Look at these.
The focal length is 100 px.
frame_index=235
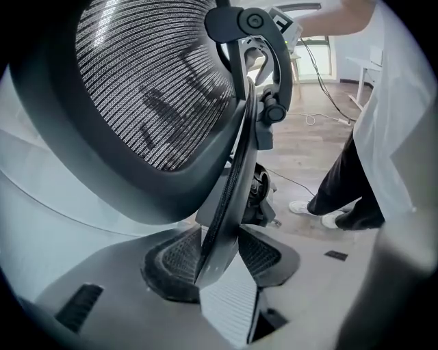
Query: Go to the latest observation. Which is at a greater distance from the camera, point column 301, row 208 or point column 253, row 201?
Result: Point column 301, row 208
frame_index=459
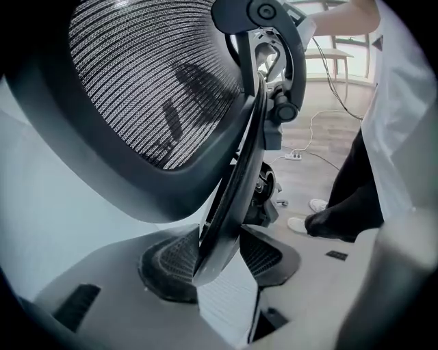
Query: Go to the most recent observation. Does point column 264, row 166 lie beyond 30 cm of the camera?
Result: Yes
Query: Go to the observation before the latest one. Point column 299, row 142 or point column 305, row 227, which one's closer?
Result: Point column 305, row 227
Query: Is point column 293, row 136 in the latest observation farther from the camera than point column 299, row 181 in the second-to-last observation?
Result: Yes
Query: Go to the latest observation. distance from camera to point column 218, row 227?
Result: 8.8 cm
